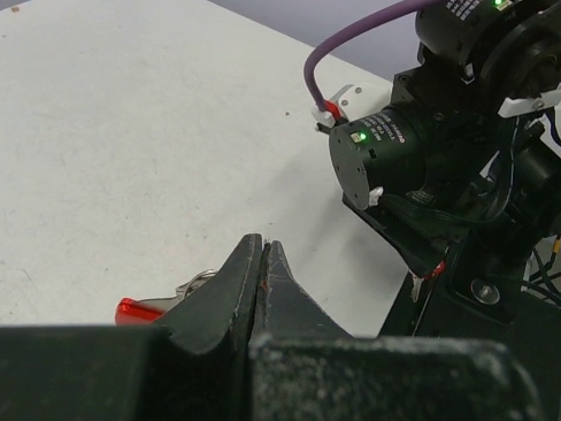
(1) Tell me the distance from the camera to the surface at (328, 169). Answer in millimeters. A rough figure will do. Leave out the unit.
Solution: 560
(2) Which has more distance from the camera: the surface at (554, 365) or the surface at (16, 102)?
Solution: surface at (16, 102)
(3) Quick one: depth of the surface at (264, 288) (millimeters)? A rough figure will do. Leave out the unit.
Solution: 100
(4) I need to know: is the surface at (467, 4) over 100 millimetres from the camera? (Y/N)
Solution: Y.
